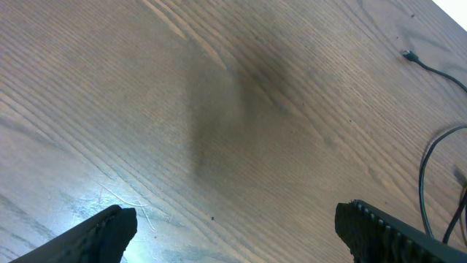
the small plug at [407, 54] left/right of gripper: Right
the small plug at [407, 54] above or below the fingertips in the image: Above
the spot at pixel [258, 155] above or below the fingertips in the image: Above
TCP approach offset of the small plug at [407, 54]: 32.5 centimetres
